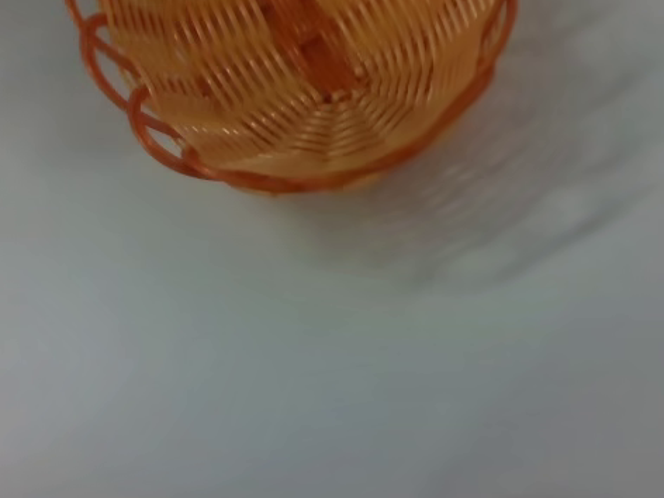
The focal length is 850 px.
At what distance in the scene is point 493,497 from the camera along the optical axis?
0.23 meters

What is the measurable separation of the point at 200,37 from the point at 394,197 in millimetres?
95

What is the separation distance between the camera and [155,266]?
273 millimetres

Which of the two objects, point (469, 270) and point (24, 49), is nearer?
point (469, 270)

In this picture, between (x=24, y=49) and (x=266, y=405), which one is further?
(x=24, y=49)

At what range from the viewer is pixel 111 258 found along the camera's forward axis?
0.28m

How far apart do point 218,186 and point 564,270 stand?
111 mm

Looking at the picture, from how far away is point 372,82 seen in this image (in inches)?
11.11

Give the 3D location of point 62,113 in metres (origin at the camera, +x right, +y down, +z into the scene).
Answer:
(-0.096, -0.048, 0.302)

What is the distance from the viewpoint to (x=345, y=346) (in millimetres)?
250

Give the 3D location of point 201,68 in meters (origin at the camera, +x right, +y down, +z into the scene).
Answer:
(-0.045, -0.063, 0.293)

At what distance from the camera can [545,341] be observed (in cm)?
23.8

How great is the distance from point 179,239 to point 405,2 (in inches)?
4.36

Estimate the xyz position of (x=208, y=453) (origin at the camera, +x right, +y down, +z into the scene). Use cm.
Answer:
(-3.6, 5.9, 24.7)

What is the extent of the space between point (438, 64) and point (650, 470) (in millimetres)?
137

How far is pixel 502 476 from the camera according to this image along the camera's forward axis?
22.7 cm

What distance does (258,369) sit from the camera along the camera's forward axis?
9.96 inches

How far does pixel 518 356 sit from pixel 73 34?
0.655 feet

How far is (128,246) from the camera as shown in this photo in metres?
0.28
